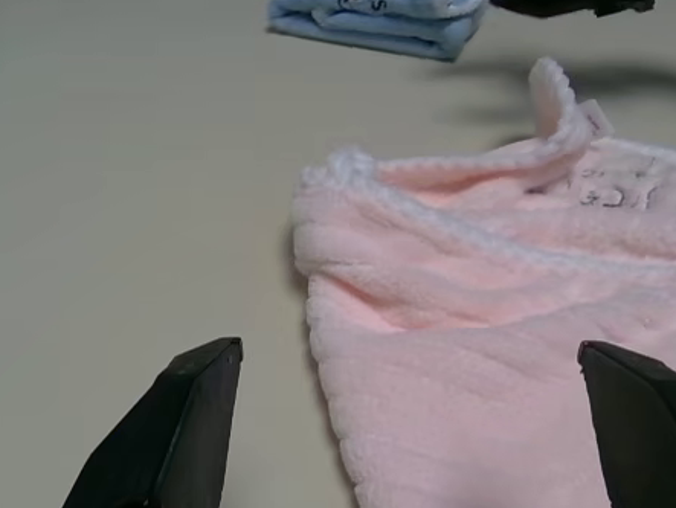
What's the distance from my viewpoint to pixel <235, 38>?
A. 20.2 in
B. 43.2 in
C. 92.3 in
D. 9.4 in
A

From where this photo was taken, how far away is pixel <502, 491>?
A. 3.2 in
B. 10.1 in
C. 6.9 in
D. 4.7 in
C

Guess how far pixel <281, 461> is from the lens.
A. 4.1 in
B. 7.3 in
B

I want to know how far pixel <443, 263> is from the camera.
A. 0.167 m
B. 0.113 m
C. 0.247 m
C

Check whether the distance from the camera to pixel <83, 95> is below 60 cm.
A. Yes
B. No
A

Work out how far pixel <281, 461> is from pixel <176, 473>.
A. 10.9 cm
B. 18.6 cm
A

